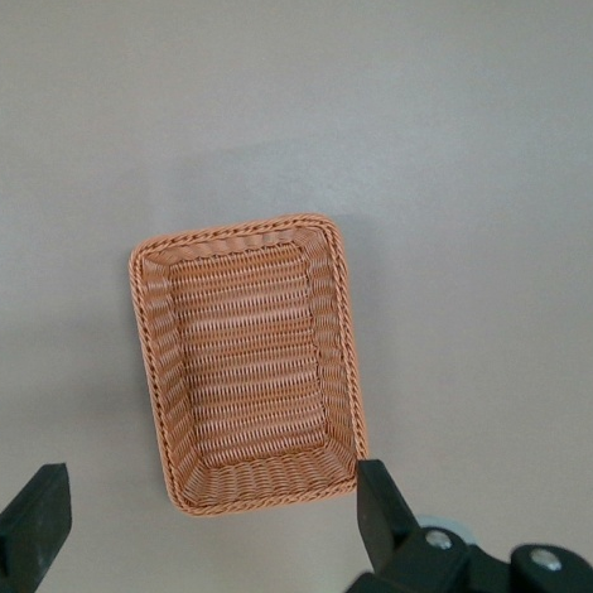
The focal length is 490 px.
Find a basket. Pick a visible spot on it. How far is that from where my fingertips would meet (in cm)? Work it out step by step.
Where the fingertips would meet: pixel (214, 470), depth ≈ 16.4 cm
Basket: pixel (241, 305), depth ≈ 61.9 cm
Ahead = object depth - fingertip depth = 61.9 - 16.4 = 45.5 cm
Right of the fingertips ≈ 0.4 cm
Down from the fingertips ≈ -4.2 cm
Total distance = √(ahead² + right² + down²) = √(45.5² + 0.4² + (-4.2)²) = 45.7 cm
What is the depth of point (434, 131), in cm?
59.7
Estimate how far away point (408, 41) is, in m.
0.585
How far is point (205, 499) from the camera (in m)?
0.611
